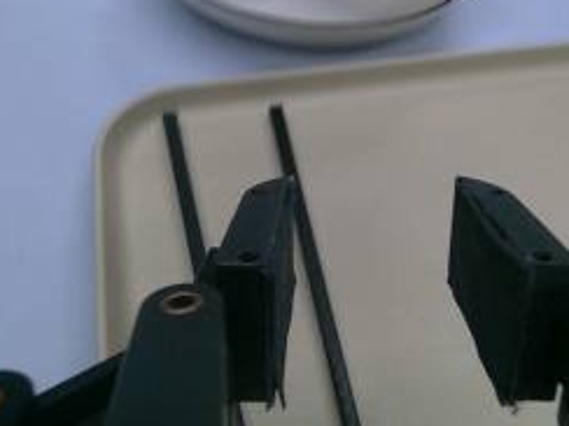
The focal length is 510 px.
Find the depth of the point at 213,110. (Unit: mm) ~220 mm
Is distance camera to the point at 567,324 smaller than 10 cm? Yes
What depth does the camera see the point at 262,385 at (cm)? ~7.9 cm
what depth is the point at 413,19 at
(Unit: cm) ~22.5 cm
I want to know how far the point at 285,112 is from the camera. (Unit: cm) ~22.3 cm
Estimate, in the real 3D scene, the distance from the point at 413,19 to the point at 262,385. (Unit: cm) ~19.7 cm
